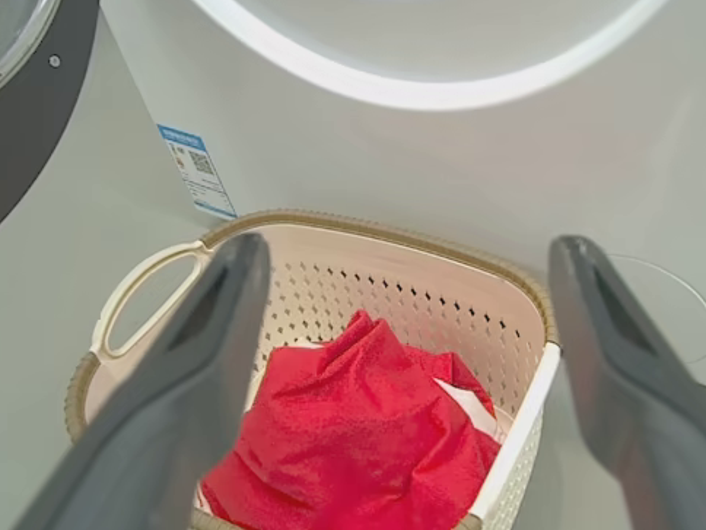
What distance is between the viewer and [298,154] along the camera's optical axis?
22.44 inches

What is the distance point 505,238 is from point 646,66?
17.4 cm

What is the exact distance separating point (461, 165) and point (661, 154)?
5.26 inches

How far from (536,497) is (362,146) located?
0.270m

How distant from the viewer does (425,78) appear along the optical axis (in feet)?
1.516

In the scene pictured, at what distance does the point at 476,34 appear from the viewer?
1.382 feet

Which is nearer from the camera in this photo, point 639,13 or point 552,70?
point 639,13

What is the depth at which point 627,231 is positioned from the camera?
0.436 m

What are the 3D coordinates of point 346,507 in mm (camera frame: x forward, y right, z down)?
(418, -4, 139)

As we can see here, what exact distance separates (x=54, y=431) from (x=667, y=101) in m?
0.524

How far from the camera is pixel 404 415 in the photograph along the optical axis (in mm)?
403

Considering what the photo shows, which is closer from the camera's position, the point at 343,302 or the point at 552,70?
the point at 552,70

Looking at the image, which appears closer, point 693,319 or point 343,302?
point 693,319

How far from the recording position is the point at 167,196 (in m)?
0.816

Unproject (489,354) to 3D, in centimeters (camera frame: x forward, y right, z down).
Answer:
(49.4, 9.3, 6.0)

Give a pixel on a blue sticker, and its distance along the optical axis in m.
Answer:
(194, 168), 0.682 m

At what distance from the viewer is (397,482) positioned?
419 millimetres

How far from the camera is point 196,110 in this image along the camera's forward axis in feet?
2.008
